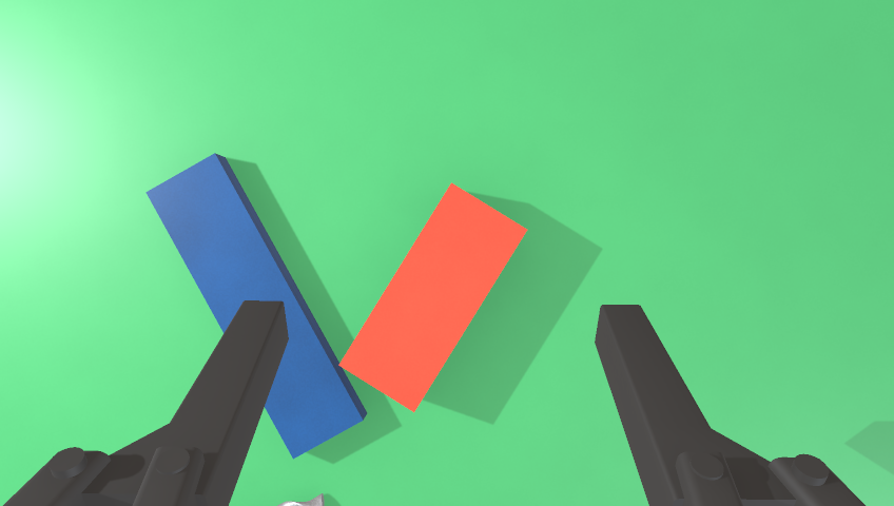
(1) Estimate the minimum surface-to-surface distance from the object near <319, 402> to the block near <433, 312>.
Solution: 0.5 centimeters
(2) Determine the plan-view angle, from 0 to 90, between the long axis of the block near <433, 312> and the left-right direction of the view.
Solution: 58 degrees
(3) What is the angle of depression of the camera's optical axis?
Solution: 89 degrees
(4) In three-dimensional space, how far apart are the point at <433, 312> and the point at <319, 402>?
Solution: 5.9 centimeters
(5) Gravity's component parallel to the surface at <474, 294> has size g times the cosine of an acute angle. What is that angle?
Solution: 90 degrees
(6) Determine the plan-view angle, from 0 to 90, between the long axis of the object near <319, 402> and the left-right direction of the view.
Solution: 61 degrees
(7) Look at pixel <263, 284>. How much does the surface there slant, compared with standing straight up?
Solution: 90 degrees
